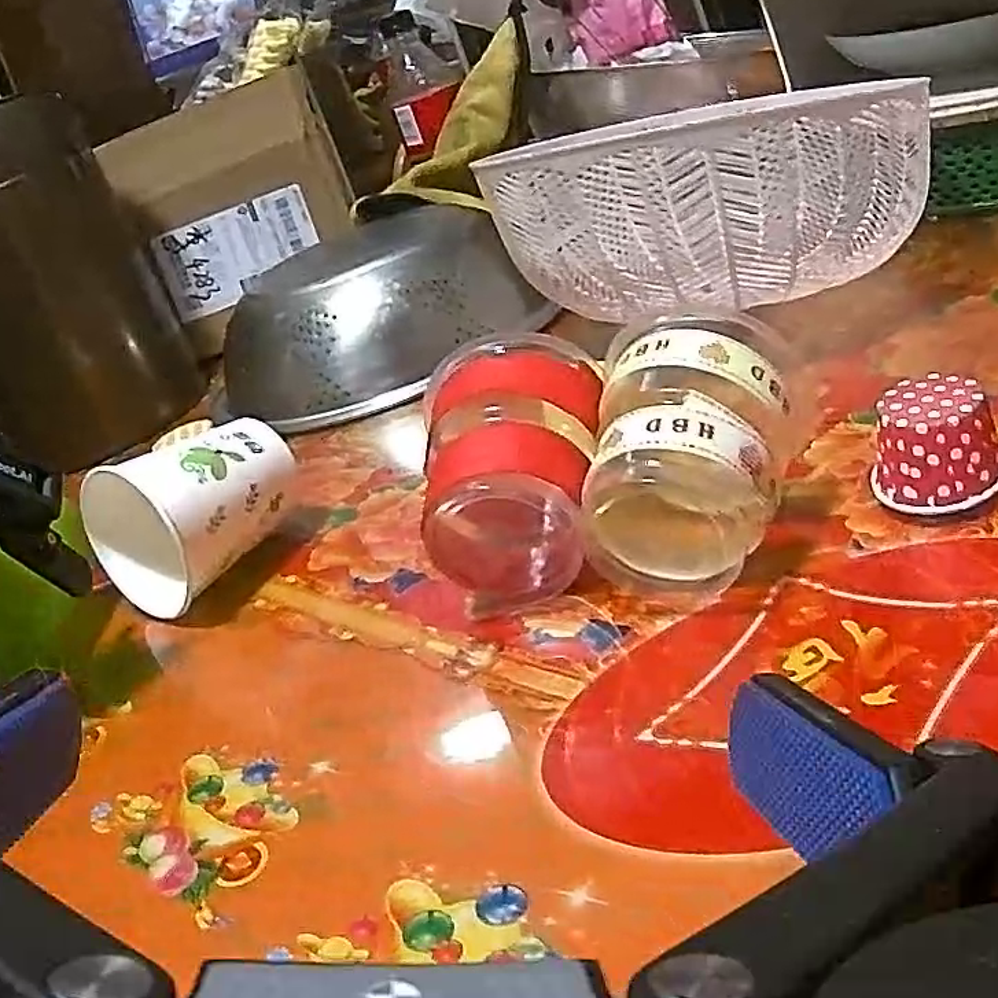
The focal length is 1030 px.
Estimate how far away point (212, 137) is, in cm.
74.4
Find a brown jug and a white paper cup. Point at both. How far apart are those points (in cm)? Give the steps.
Brown jug: pixel (65, 323), depth: about 65.2 cm
White paper cup: pixel (172, 515), depth: about 38.6 cm
Gap across the image: about 17.2 cm
Depth gap = 65.2 - 38.6 = 26.6 cm
Straight-line distance = sqrt(gap across the image^2 + depth gap^2) = sqrt(17.2^2 + 26.6^2) = 31.7 cm
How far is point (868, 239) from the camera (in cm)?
40.6
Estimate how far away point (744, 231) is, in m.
0.409
